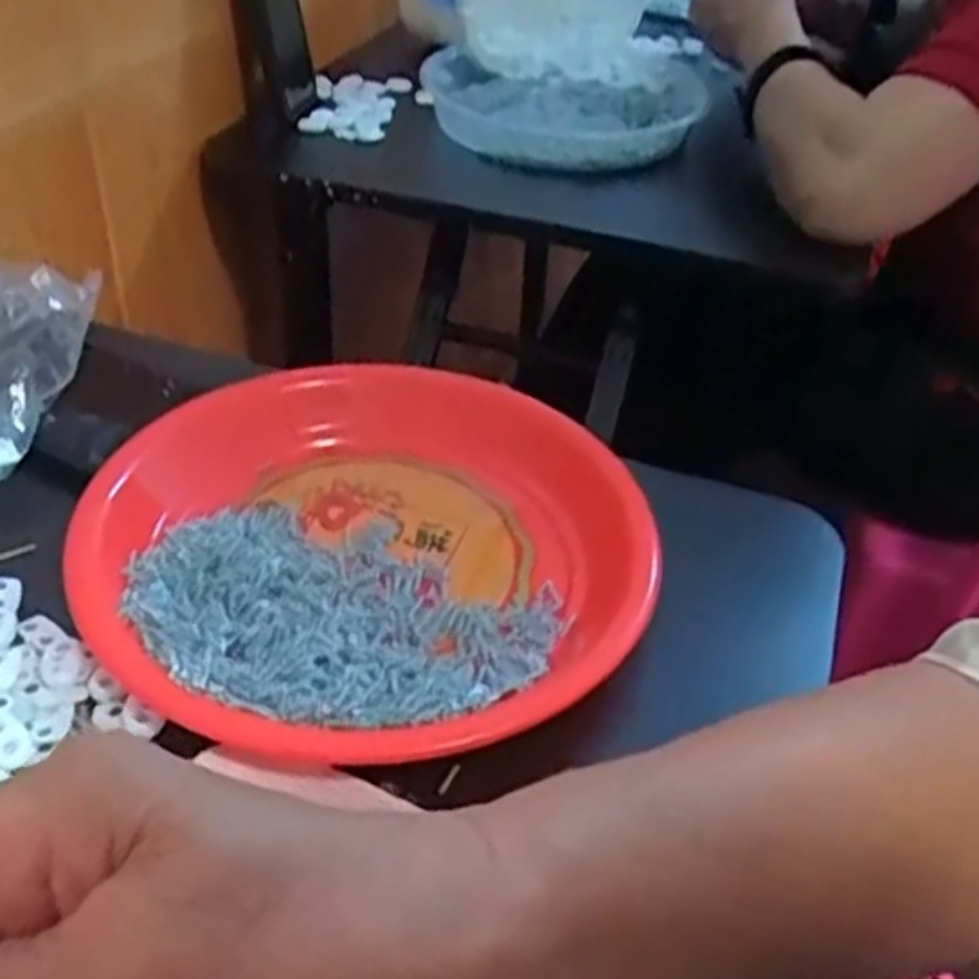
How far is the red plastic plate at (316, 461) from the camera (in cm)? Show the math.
Edge pixels: (60, 567), (663, 563)
Physical size ~ 24.8 cm
Apparent size = sqrt((663 - 60)**2 + (567 - 563)**2) = 603 px
Focal length ~ 1030 px
Depth = focal length * physical size / apparent size = 1030 * 24.8 / 603 = 42.4 cm
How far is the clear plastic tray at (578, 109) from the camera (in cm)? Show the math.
Edge pixels: (420, 83), (708, 100)
Physical size ~ 23.7 cm
Apparent size = sqrt((708 - 420)**2 + (100 - 83)**2) = 289 px
Depth = focal length * physical size / apparent size = 1030 * 23.7 / 289 = 84.5 cm
